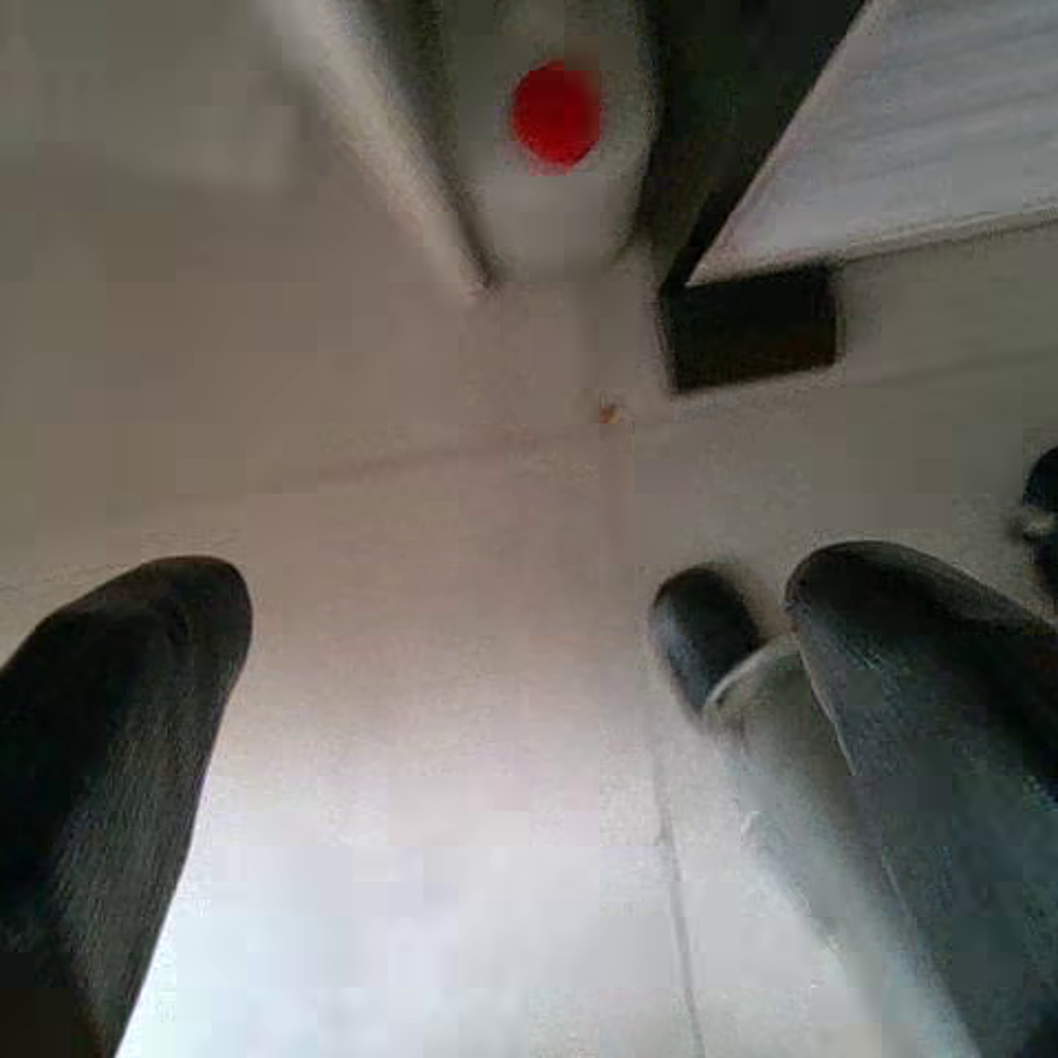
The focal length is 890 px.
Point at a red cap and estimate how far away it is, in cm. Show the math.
Pixel: (552, 122)
Edge pixels: (510, 115), (602, 115)
Apparent span = 602 - 510 = 92 px
Physical span ≈ 4.1 cm
Distance = focal length * physical span / apparent span = 890 * 4.1 / 92 = 39.7 cm
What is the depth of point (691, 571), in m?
0.61
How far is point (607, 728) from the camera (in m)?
0.62
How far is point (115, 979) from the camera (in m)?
0.07
